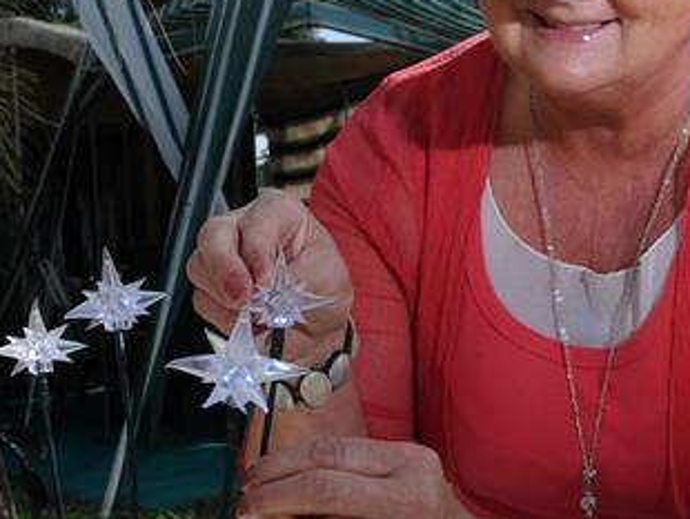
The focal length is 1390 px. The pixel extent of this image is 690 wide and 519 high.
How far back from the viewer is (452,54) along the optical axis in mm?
1938

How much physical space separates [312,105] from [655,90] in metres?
9.43

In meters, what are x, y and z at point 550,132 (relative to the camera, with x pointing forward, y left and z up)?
(1.81, -0.27, 0.17)

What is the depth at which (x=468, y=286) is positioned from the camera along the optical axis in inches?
68.7

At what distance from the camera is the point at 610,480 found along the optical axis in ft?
5.66

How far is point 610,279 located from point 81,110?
634cm

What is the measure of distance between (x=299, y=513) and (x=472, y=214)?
81 centimetres

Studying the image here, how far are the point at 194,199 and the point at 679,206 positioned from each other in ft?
14.1

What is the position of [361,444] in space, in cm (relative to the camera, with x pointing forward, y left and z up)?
(104, -1, -14)

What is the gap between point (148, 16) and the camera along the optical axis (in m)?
6.45

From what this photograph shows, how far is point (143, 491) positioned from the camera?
21.6 ft

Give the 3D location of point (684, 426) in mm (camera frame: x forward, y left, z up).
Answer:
(1649, -404, -198)

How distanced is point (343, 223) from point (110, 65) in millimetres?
4400

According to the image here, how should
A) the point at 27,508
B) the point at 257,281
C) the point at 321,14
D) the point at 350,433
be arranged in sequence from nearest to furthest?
1. the point at 257,281
2. the point at 350,433
3. the point at 27,508
4. the point at 321,14

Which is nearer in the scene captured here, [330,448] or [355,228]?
[330,448]

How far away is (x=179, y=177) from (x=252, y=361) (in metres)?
5.15

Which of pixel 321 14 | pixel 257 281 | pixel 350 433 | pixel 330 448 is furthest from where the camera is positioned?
pixel 321 14

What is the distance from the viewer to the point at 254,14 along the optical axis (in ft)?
19.4

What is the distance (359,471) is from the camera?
1.03 metres

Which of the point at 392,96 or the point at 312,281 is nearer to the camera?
the point at 312,281

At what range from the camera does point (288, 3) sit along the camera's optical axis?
19.4 feet

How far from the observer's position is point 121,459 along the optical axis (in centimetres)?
566

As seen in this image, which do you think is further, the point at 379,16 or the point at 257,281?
the point at 379,16
